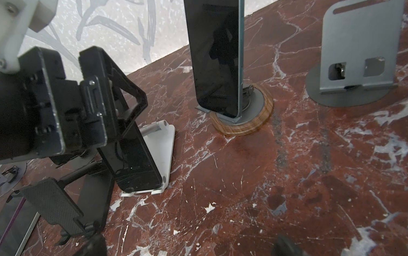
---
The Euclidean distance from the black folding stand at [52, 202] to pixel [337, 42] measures 15.1 inches.
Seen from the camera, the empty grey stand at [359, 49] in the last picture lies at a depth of 8.0 inches.
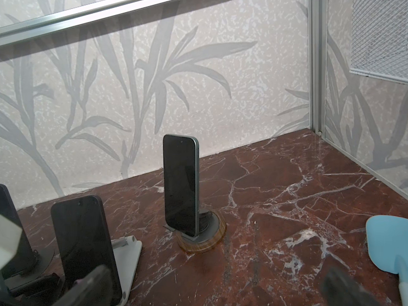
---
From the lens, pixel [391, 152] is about 16.2 inches away.
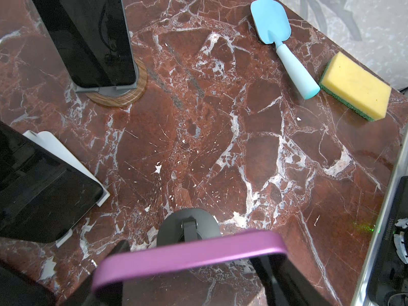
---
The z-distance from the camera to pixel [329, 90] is 12.4 inches.
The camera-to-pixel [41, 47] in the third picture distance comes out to 9.5 inches.
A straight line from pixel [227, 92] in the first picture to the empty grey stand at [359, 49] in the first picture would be 5.2 inches long.
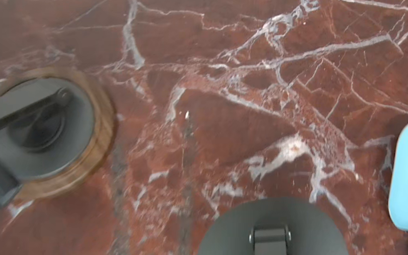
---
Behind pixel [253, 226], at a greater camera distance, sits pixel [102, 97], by 3.6 inches.
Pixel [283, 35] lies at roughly 9.8 inches from the camera.
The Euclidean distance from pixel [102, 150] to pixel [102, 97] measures 1.6 inches.
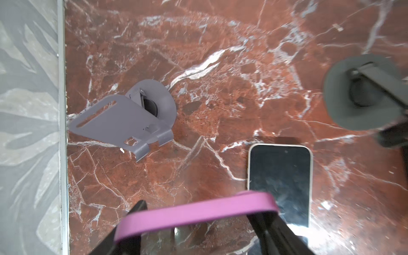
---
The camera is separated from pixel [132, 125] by 5.8 inches.
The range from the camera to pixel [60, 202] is 11.3 inches.
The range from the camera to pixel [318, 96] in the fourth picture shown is 8.9 inches.
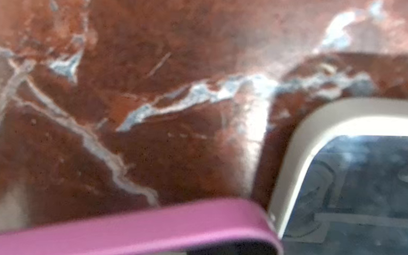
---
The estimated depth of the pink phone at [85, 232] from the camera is 2.6 inches.
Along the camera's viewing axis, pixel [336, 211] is 4.1 inches out.
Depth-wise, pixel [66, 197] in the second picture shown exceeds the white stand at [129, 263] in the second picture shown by 10.6 inches.
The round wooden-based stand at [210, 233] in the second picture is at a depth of 14.5 inches.
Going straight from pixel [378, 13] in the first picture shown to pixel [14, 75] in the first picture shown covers 12.1 inches.
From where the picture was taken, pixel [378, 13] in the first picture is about 7.5 inches away.
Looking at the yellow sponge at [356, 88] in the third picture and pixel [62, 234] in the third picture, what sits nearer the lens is pixel [62, 234] in the third picture.
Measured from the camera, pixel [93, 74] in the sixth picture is 3.0 inches away.
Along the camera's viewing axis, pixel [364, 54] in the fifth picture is 6.7 inches out.
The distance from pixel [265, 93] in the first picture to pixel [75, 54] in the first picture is 21.5 inches.
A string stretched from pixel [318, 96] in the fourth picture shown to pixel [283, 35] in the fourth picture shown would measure 2.5 inches.
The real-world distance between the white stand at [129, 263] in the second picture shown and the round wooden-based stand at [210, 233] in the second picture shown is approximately 5.6 inches.
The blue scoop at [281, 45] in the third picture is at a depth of 12.3 inches.
